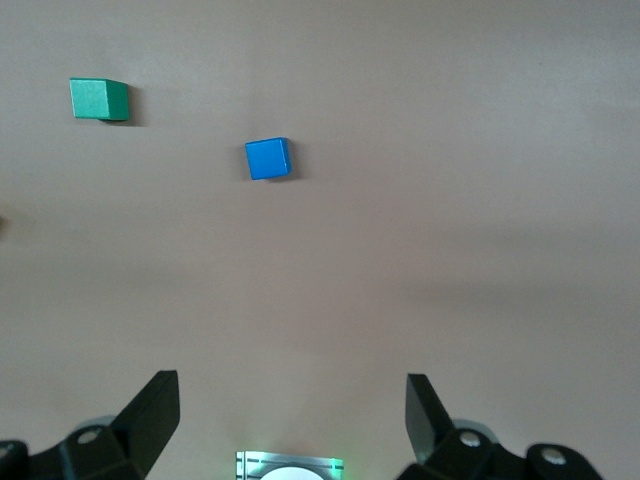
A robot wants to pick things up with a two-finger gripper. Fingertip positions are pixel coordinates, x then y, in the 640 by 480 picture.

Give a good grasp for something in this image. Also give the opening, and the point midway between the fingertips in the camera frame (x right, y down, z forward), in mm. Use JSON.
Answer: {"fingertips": [[89, 127], [121, 73]], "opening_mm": 89, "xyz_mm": [-297, -192, 523]}

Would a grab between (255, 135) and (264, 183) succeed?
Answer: Yes

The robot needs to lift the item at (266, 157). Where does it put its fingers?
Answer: [[245, 162], [297, 153]]

